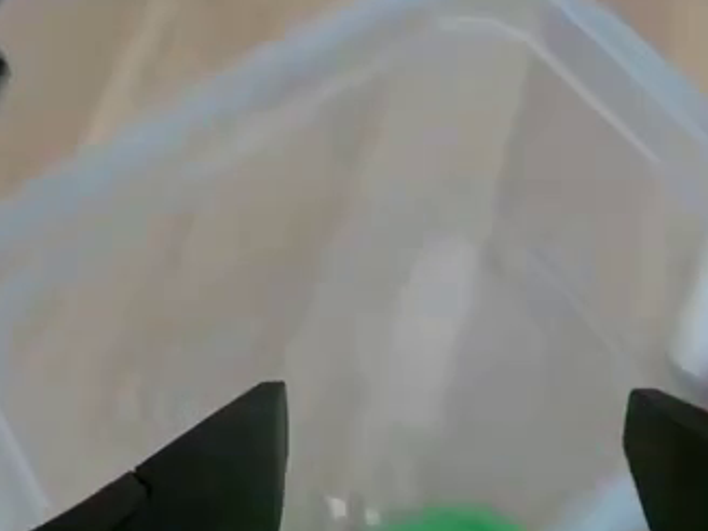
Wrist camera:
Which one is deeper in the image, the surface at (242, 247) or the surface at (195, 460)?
The surface at (242, 247)
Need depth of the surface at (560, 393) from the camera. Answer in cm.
Approx. 19.2 cm
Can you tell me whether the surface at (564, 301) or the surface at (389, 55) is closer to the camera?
The surface at (564, 301)
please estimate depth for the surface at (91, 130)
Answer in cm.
Approx. 24.1 cm
